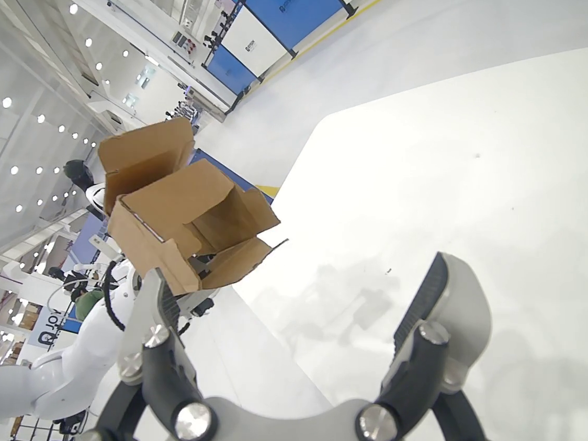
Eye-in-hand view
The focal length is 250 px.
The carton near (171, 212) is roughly 13.1 centimetres across.
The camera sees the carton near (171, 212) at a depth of 16.7 centimetres.
